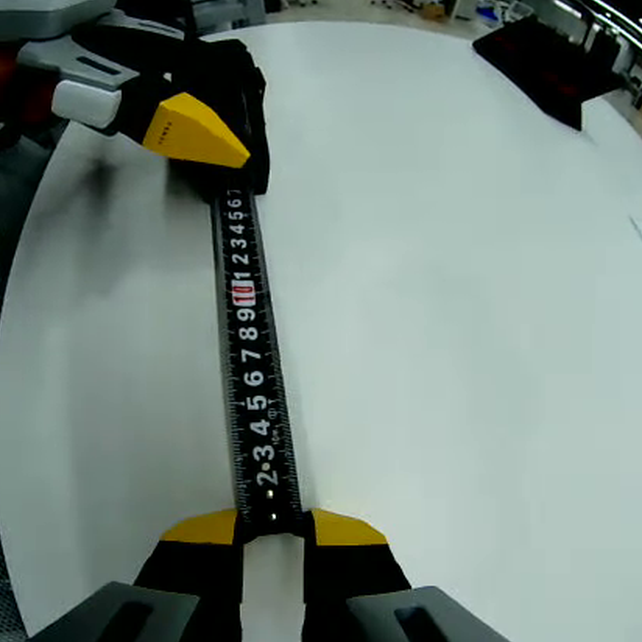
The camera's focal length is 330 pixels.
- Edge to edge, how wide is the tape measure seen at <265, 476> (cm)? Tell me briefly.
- For the tape measure seen at <265, 476>, the width is 2.2 cm.
